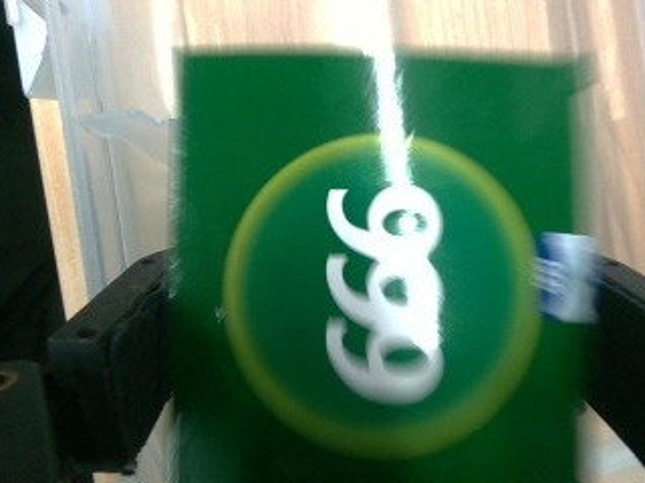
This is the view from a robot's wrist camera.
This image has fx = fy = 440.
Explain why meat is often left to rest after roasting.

Resting lets the juices settle back through the meat, so less runs out when it is carved.

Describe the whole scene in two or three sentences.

A glossy green box with a yellow-green ring and white rounded lettering fills the middle of the view, between the black jaws of a gripper. Clear plastic is visible behind it on the left, over a light wood-grain surface. The image is somewhat blurry, and a bright reflection runs down the top of the box.

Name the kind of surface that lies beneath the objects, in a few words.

A light wood-grain surface

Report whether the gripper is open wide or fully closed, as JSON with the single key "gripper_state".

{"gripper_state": "open wide"}

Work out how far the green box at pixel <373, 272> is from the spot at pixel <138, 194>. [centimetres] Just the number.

16.2

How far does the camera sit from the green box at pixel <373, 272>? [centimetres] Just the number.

6.6

